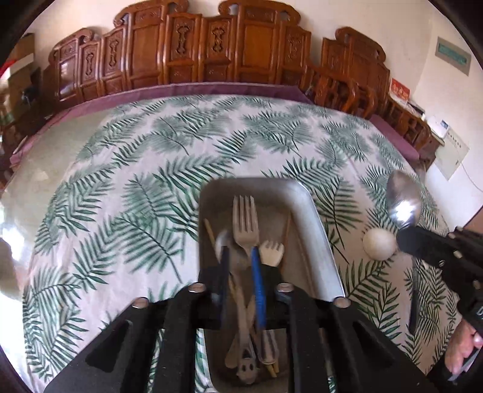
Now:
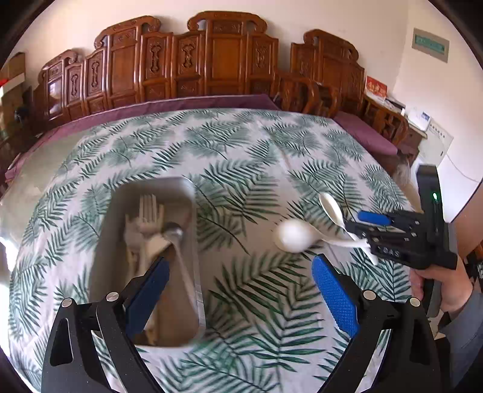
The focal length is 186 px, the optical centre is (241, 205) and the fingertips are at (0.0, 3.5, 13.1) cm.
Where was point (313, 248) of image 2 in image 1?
[392, 256]
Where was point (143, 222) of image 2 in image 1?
[239, 232]
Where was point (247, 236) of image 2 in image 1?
[344, 245]
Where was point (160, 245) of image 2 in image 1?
[275, 258]
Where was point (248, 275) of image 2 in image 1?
[352, 285]
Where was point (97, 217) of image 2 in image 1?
[154, 220]
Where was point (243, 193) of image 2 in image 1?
[330, 198]
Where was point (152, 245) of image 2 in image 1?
[266, 258]
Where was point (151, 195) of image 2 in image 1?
[249, 198]
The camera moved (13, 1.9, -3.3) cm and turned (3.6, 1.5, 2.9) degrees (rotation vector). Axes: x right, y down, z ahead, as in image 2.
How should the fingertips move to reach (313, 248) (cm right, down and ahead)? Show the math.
Match in image 1: (392, 256)
Lens distortion: too large to triangulate
Depth ≈ 24.8 cm
Right of the camera ≈ 10.4 cm
Down from the camera ≈ 6.2 cm
From the fingertips = (right, down, depth) - fingertips = (10.4, 6.2, 24.8) - (0.0, 3.5, 13.1) = (10.4, 2.7, 11.7) cm
Is that point where the fingertips would close? no
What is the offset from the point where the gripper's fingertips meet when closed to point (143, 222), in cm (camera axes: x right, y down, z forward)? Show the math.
Match in image 1: (239, 232)
Lens distortion: too large to triangulate
Depth ≈ 22.6 cm
Right of the camera ≈ -13.2 cm
Down from the camera ≈ 2.3 cm
From the fingertips = (right, down, depth) - fingertips = (-13.2, 2.3, 22.6) - (0.0, 3.5, 13.1) = (-13.2, -1.2, 9.5) cm
Is that point where the fingertips would close? no
